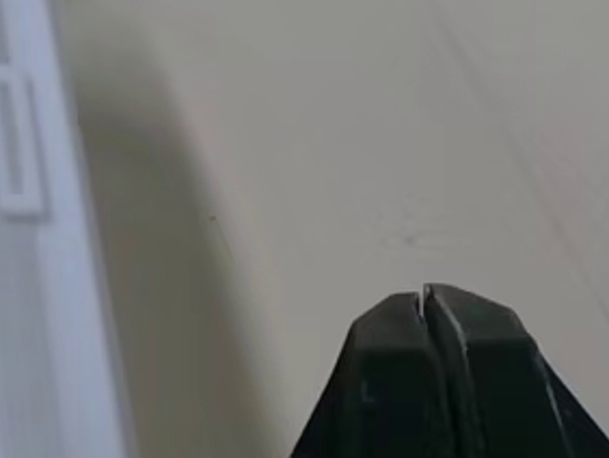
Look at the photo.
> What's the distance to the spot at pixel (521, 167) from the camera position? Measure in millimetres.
Seen from the camera, the spot at pixel (521, 167) lies at a depth of 257 millimetres.
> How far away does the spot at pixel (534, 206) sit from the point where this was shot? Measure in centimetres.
Measured from the camera, the spot at pixel (534, 206) is 25.0 centimetres away.
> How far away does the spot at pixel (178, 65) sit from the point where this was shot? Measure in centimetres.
The range from the camera to the spot at pixel (178, 65) is 25.6 centimetres.
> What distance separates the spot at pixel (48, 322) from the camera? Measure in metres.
The spot at pixel (48, 322) lies at roughly 0.108 metres from the camera.
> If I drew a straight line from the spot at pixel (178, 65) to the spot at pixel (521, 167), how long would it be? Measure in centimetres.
The 3D distance between the spot at pixel (178, 65) and the spot at pixel (521, 167) comes to 10.8 centimetres.
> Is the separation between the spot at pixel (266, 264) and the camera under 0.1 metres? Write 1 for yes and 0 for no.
0
